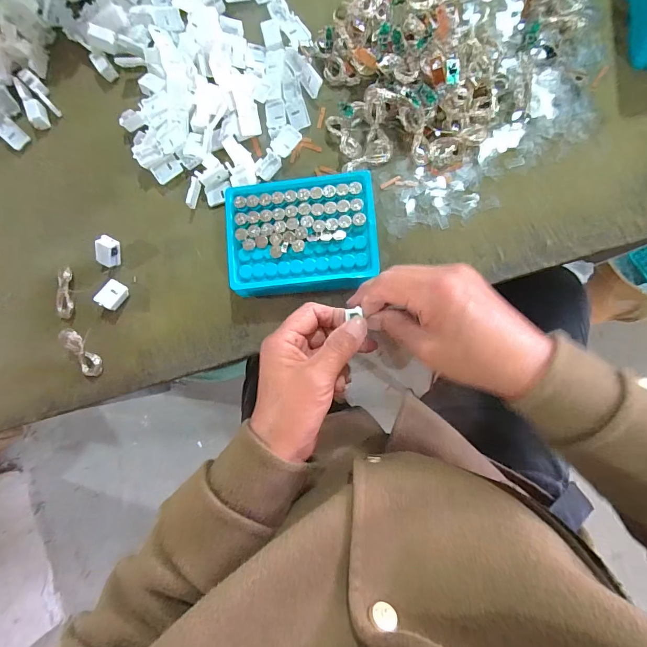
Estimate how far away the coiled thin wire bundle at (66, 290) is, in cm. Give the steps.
Opposite edges: (66, 267), (66, 320)
Physical size: about 5.3 cm
Size in pixels = 320 - 267 = 53 px
Focal length: about 380 px
Distance from the camera = focal length * physical size / size in pixels = 380 * 5.3 / 53 = 38.0 cm
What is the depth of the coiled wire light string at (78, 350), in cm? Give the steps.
Opposite edges: (65, 328), (98, 376)
Physical size: about 5.7 cm
Size in pixels = sqrt((98 - 65)^2 + (376 - 328)^2) = 58 px
Distance from the camera = focal length * physical size / size in pixels = 380 * 5.7 / 58 = 37.3 cm
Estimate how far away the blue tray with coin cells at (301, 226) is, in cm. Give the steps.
Opposite edges: (225, 231), (377, 231)
Physical size: about 14.0 cm
Size in pixels = 377 - 225 = 152 px
Distance from the camera = focal length * physical size / size in pixels = 380 * 14.0 / 152 = 35.0 cm
